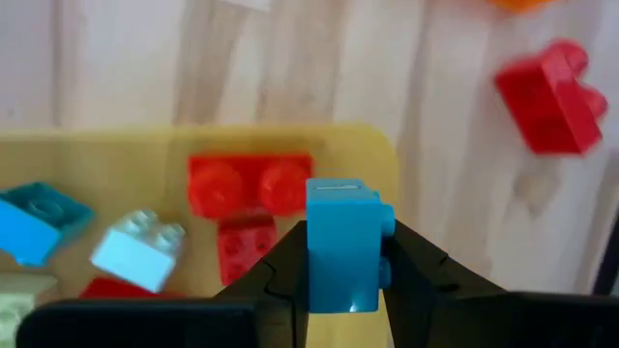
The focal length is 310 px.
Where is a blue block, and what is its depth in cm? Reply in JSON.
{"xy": [343, 243], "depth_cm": 8.1}
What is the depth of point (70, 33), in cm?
15.1
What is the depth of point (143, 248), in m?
0.14
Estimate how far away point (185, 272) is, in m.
0.18
